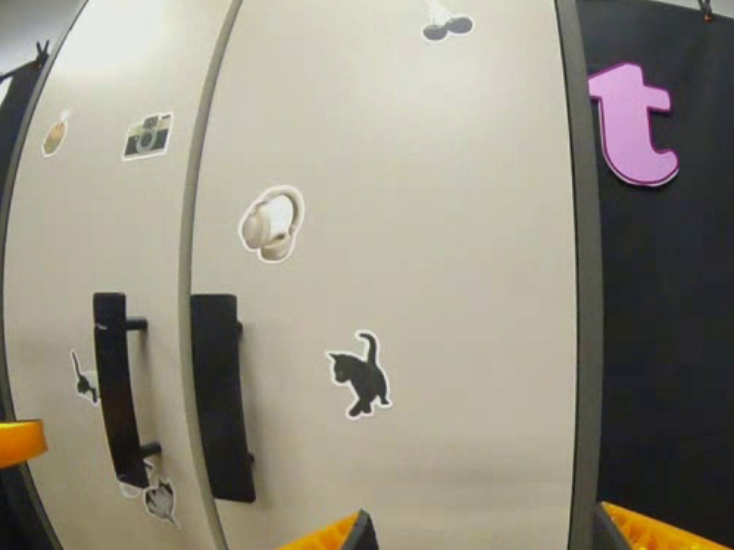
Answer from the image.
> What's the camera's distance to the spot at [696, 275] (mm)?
717 mm.
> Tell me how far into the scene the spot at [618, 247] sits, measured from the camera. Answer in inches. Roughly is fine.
30 in.
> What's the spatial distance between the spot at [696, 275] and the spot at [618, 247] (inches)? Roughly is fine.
7 in.
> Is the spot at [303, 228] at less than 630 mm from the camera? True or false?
True.
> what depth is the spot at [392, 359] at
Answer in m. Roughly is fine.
0.29 m.
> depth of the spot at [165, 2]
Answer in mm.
382 mm.
